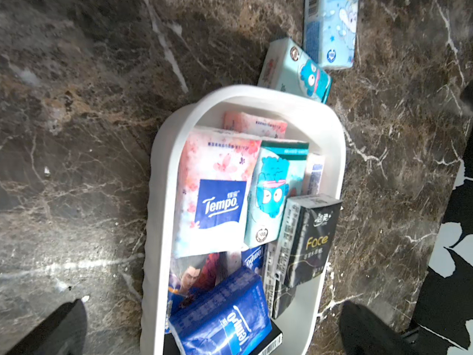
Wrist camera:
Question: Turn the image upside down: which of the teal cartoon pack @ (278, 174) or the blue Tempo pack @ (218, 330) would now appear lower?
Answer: The teal cartoon pack

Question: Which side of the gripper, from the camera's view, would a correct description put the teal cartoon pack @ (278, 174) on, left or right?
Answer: Right

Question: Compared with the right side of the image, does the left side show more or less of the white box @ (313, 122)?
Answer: Less

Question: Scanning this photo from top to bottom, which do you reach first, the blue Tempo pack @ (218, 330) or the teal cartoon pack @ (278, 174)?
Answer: The teal cartoon pack

